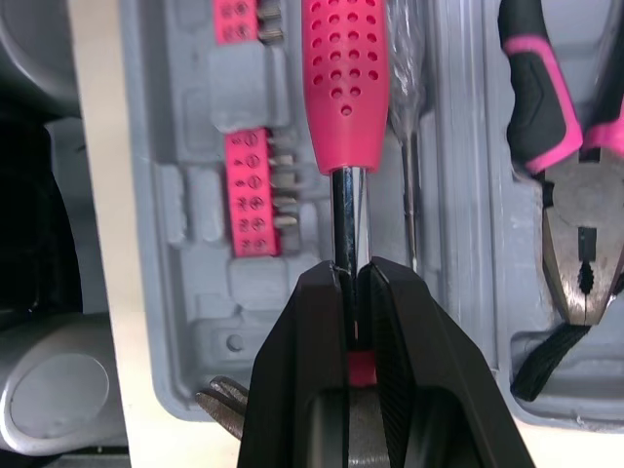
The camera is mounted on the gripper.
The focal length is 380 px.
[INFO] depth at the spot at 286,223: 14 cm
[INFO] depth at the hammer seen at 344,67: 10 cm
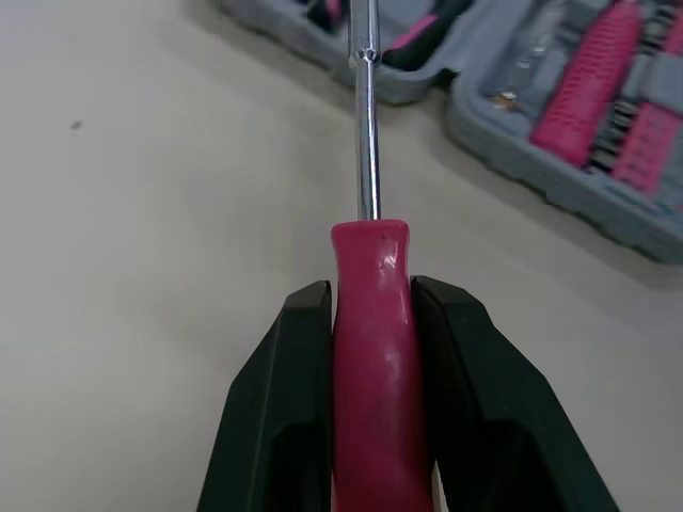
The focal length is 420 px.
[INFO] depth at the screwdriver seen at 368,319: 8 cm
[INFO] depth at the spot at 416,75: 16 cm
